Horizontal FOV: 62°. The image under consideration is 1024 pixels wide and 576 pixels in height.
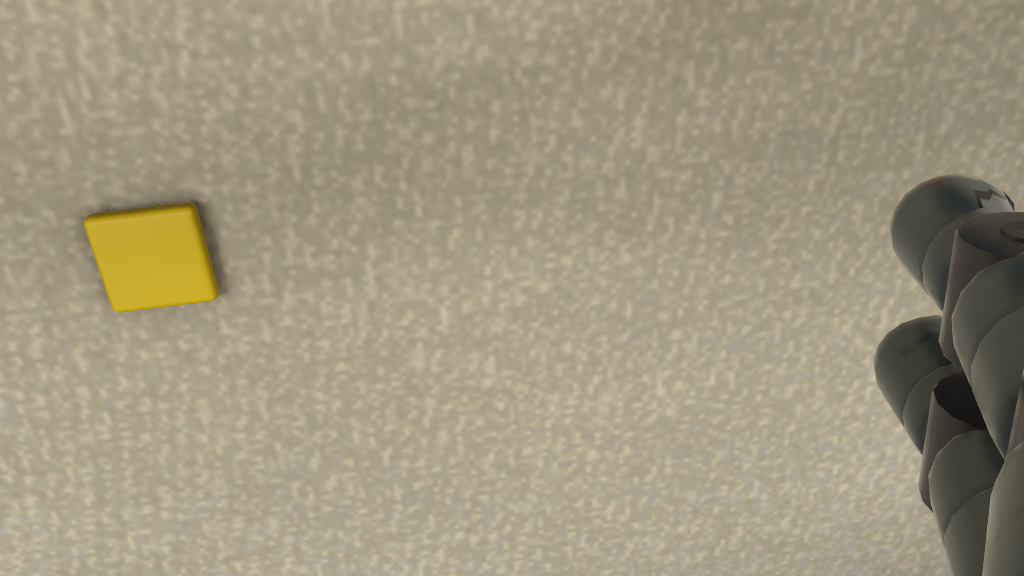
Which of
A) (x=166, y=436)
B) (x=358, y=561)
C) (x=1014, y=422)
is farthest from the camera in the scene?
(x=358, y=561)

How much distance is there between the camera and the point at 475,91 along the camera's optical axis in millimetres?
237

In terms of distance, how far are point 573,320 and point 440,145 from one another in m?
0.072

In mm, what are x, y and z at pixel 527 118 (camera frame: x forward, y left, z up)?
(243, -4, 48)

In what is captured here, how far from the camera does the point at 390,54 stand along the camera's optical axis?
0.230m

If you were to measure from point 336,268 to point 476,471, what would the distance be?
9.1 centimetres

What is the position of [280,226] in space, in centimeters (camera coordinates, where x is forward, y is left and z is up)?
(24.8, 6.7, 1.8)

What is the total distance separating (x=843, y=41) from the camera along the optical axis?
244 millimetres

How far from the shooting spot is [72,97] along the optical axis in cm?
22.4

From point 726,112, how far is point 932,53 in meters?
0.062

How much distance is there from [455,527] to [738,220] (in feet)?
0.481

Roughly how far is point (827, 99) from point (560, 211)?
8.5 centimetres

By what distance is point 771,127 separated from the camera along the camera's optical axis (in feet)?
0.832

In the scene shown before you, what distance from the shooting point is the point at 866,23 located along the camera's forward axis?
9.56 inches

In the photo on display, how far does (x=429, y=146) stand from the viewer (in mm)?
243

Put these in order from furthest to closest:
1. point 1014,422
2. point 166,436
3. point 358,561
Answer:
point 358,561 → point 166,436 → point 1014,422

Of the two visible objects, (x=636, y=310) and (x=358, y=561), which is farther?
(x=358, y=561)

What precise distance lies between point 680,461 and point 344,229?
14.7cm

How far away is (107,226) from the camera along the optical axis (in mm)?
235

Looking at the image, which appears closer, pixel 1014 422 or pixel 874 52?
pixel 1014 422

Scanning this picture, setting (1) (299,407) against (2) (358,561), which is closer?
(1) (299,407)

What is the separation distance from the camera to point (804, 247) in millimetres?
274

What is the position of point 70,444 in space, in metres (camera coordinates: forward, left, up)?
(0.272, 0.140, -0.050)
